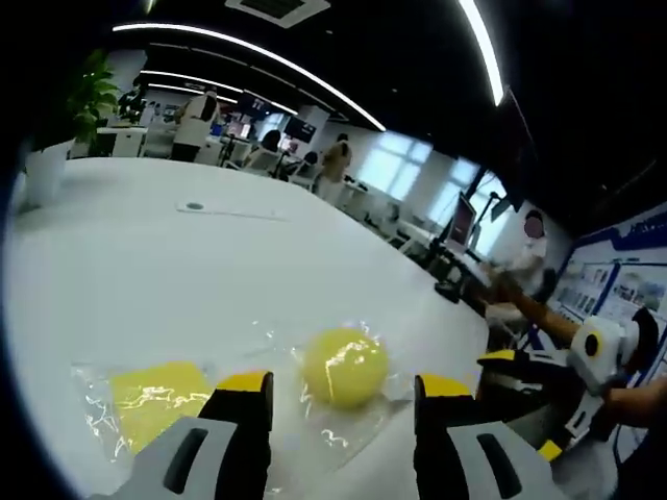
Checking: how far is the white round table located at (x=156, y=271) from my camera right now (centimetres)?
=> Maybe 19.6 centimetres.
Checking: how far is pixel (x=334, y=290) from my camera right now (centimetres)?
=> Maybe 36.5 centimetres.
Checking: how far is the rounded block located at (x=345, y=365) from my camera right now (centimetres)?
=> Maybe 17.8 centimetres.
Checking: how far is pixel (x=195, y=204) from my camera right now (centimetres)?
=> Maybe 39.2 centimetres.
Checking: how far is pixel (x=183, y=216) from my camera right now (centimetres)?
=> Maybe 32.9 centimetres.
